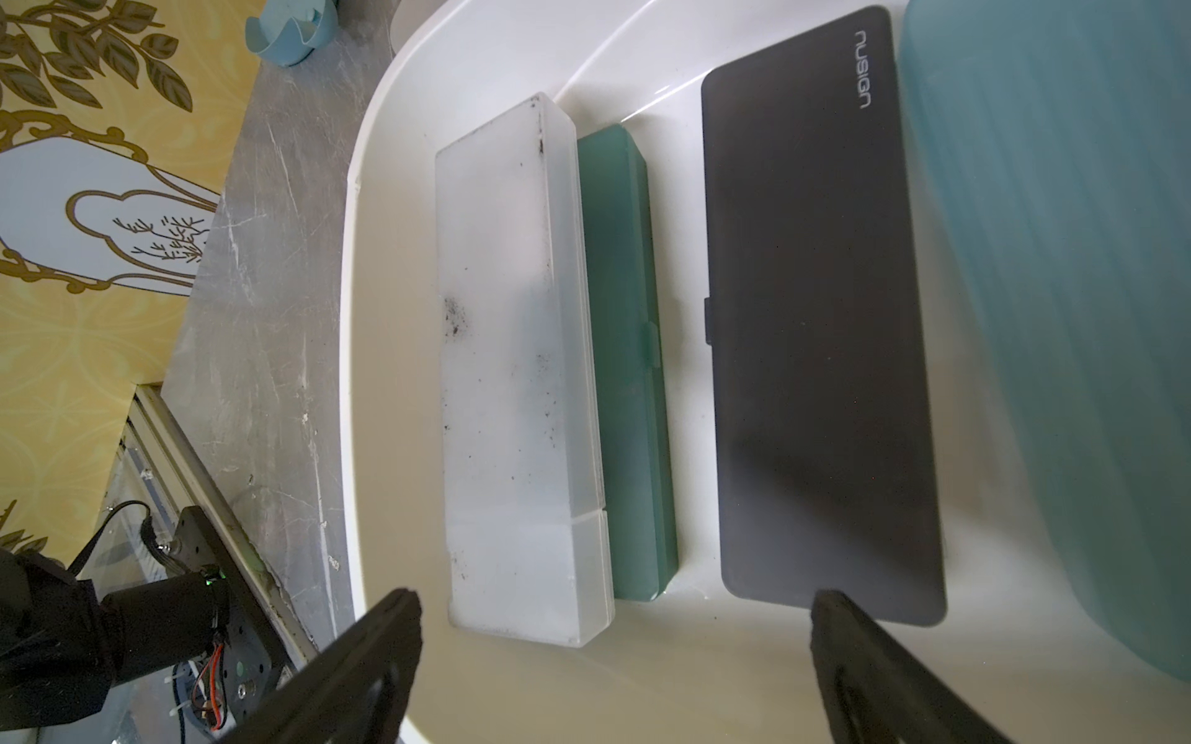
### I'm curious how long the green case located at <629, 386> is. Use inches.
7.8 inches

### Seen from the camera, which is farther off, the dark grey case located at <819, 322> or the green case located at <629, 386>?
the green case

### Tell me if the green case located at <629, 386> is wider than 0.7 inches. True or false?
true

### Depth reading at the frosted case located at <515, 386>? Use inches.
7.0 inches

